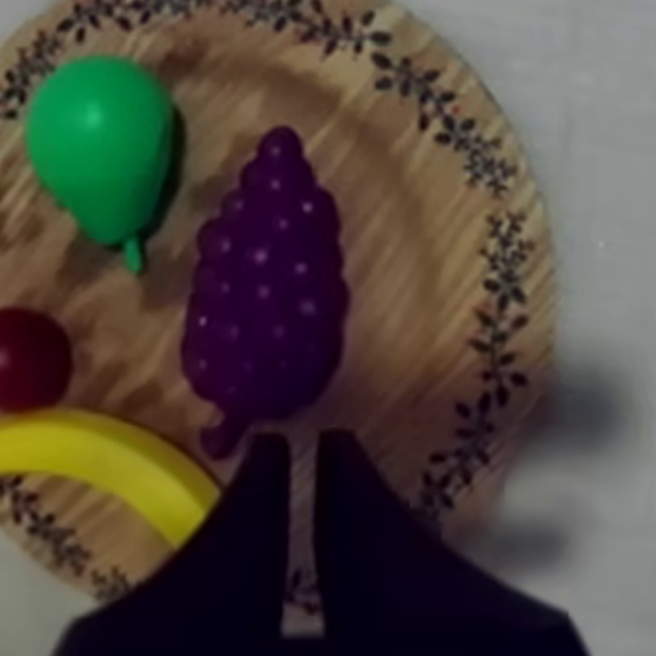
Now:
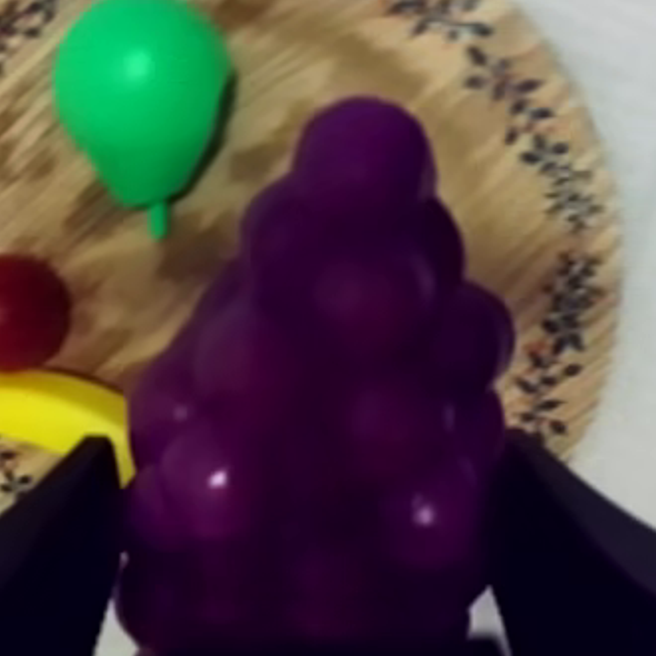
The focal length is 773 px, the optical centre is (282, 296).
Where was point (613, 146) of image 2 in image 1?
[514, 113]
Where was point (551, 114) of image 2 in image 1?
[454, 95]
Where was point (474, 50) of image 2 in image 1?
[378, 56]
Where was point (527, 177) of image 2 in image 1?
[445, 155]
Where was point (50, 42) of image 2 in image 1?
[25, 119]
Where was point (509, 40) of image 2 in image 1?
[407, 41]
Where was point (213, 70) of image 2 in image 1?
[158, 111]
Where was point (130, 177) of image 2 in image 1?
[101, 217]
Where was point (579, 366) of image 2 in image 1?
[525, 317]
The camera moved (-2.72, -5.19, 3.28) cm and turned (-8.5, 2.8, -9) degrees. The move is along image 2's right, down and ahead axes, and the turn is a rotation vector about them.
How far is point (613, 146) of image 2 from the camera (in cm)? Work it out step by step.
Match in image 1: (514, 113)
Lens distortion: too large to triangulate
Depth by eye ≈ 28.1 cm
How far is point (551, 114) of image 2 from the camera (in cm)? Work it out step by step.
Match in image 1: (454, 95)
Lens distortion: too large to triangulate
Depth by eye ≈ 27.3 cm
